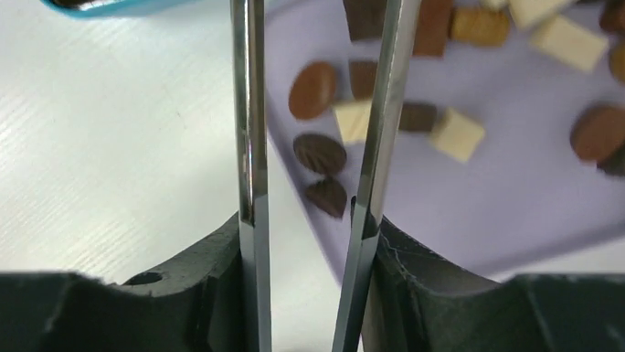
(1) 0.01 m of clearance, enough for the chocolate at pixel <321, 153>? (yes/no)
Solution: no
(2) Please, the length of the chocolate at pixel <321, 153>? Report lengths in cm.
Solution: 3.5 cm
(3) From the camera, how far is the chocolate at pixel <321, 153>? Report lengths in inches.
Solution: 9.7 in
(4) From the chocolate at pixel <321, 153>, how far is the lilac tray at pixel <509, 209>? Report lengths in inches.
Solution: 5.3 in
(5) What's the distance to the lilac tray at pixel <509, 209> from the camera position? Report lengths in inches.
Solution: 10.5 in
